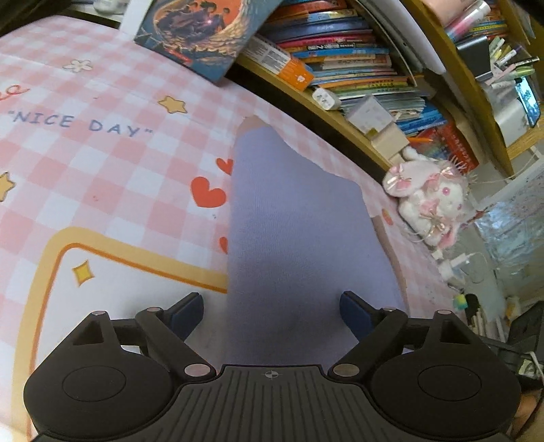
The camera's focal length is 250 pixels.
**depth of the point at x=366, y=399
[A] 9.1 cm
[B] 17.3 cm
[C] 2.5 cm
[D] 4.7 cm**
D

**The point at x=105, y=276 and the point at x=469, y=156: which is further from the camera?
[A] the point at x=105, y=276
[B] the point at x=469, y=156**
B

**Where along the depth axis is the point at x=127, y=264, counting from the camera?
[A] 6.6 cm
[B] 29.7 cm
[C] 14.0 cm**
C

**does the point at x=350, y=81 sit further than 20 cm away from the lens
[A] No
[B] Yes**
B

**How far away from the viewer does the point at x=164, y=181 sit?
[A] 18.8 cm
[B] 88.7 cm
[C] 40.8 cm**
A

